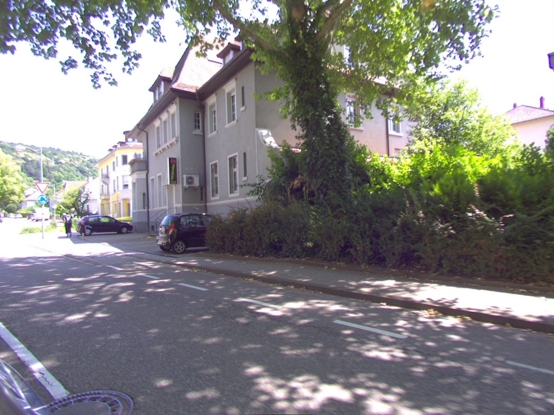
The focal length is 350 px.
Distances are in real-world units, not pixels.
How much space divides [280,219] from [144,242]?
13.5 metres

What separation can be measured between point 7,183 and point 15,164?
13.1 feet

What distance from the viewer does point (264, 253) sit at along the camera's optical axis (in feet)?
32.2

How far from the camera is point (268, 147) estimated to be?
15.3 metres

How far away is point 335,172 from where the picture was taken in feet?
29.4

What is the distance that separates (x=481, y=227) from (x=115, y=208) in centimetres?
5998

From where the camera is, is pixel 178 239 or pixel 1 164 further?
pixel 1 164

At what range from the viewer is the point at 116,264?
36.8 ft

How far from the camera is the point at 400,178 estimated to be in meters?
11.5

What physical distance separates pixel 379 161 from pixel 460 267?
683 centimetres

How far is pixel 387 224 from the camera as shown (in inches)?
293

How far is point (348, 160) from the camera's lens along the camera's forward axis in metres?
8.85

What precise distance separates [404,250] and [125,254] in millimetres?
11131

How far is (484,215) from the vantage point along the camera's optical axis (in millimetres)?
6397

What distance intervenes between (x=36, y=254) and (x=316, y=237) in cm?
1205

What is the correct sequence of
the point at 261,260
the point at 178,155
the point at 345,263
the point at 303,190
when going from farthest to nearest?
the point at 178,155, the point at 303,190, the point at 261,260, the point at 345,263

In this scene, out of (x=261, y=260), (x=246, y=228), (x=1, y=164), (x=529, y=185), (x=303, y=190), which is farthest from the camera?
(x=1, y=164)

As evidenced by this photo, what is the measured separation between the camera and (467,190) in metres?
7.03

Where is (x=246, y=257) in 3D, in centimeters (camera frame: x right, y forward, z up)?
(-90, 1032, -144)

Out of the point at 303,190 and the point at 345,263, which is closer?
the point at 345,263

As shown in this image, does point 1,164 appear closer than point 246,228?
No

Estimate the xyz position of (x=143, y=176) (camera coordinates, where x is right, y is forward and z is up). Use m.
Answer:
(-10.54, 27.62, 2.38)

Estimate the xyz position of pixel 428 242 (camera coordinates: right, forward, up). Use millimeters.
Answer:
(3064, 6914, -683)
